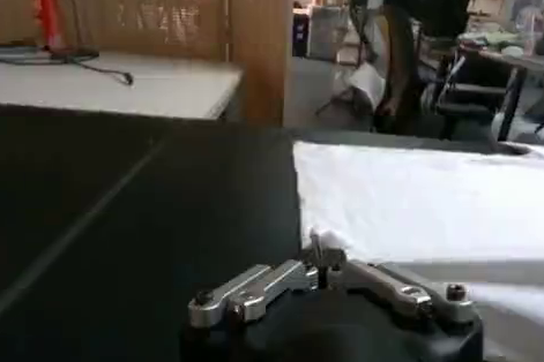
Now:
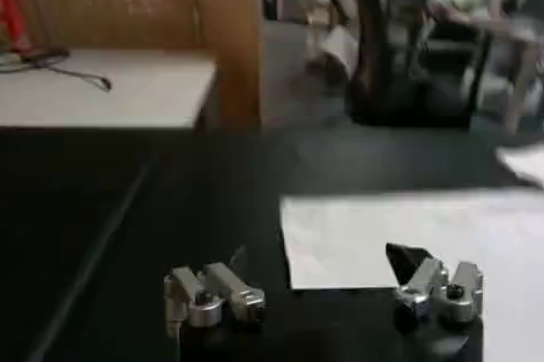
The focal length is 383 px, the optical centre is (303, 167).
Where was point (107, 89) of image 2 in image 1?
[129, 84]
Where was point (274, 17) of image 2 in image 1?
[302, 54]
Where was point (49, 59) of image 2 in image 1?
[78, 57]
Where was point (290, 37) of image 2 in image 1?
[317, 72]
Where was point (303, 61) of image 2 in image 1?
[329, 94]
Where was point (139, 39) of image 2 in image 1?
[169, 49]
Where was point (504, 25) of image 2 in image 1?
[538, 60]
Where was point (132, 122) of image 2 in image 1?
[149, 112]
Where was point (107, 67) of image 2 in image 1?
[133, 67]
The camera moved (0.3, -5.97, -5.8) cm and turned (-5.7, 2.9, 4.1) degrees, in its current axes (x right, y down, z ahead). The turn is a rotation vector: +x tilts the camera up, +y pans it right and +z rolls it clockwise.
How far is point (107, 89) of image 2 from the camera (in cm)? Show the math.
Same point in image 1: (129, 84)
Lens distortion: small
Corrected for the turn = (129, 84) rotated by (5.7, -2.9, -4.1) degrees = (93, 55)
Disparity in y = 55 - 89 = -34 px
Pixels from centre = 55 - 167 = -112 px
Depth = (focal length * move down - pixels from centre * move ahead) / disparity = (383 * (-5.97) - (-112) * (-5.8)) / (-34) = (-2286.51 - 649.6) / (-34) = -2936.11 / (-34) = 86.4 cm
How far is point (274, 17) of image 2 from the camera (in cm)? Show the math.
Same point in image 1: (302, 54)
Lens distortion: small
Corrected for the turn = (302, 54) rotated by (5.7, -2.9, -4.1) degrees = (272, 12)
Disparity in y = 12 - 17 = -5 px, too small to triangulate
Depth ≈ 643.9 cm
